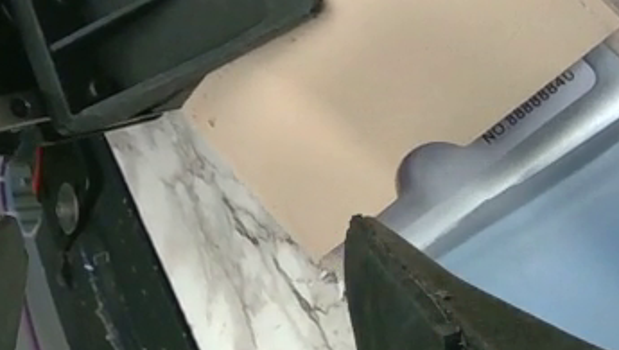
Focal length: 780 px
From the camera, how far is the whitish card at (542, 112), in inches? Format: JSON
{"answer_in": 6.9}

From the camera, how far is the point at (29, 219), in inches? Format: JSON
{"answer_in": 20.5}

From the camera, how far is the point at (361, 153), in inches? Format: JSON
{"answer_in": 7.5}

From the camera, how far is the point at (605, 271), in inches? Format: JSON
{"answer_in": 7.5}

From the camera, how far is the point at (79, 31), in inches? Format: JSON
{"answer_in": 8.2}

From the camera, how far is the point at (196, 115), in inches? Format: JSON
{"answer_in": 8.6}

